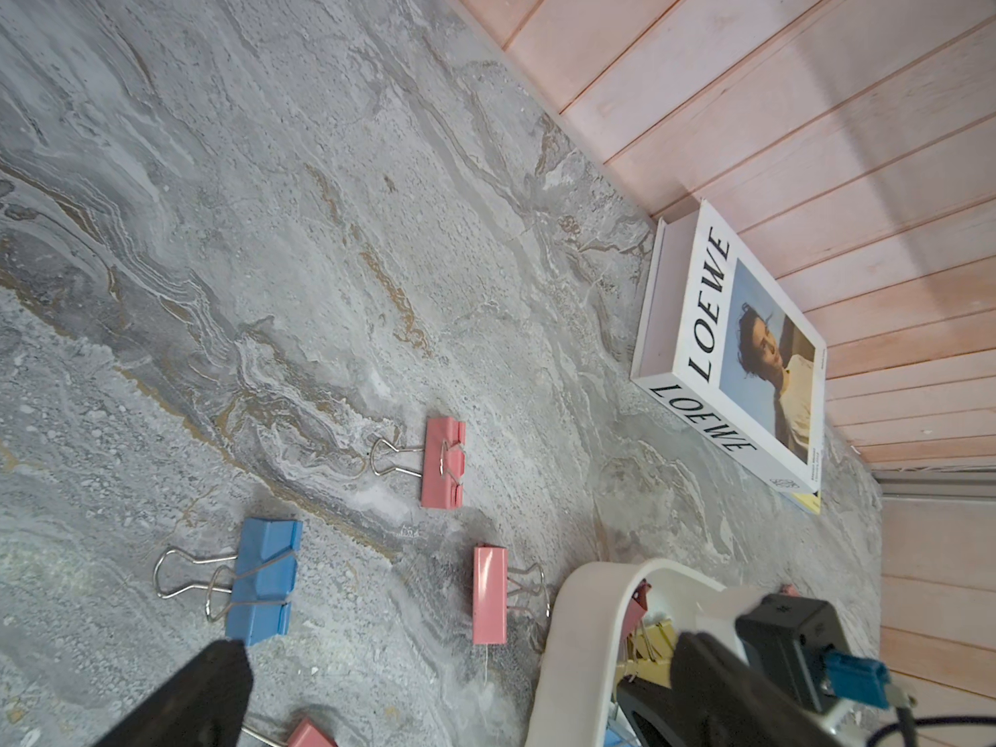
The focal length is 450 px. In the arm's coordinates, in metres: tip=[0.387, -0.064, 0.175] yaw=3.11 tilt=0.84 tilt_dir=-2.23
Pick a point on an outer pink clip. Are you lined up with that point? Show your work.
Outer pink clip: at (447, 432)
Where the gripper would land, going straight down: (291, 556)
Offset right in the picture ≈ 0.082 m
Offset up in the picture ≈ 0.060 m
Picture right, in the arm's axes = (cos(yaw), sin(yaw)) = (cos(3.11), sin(3.11)) = (-1.000, 0.032)
Picture up, in the arm's axes = (-sin(yaw), cos(yaw)) = (-0.032, -1.000)
Move = offset right · picture right + offset up · picture up = 0.082 · (-1.000, 0.032) + 0.060 · (-0.032, -1.000) = (-0.084, -0.057) m
New position = tip + move = (0.387, -0.064) + (-0.084, -0.057) = (0.303, -0.121) m
Length of the move = √((-0.084)² + (-0.057)²) = 0.102 m
Lined up (within 0.02 m)? 0.102 ≥ 0.02, so no
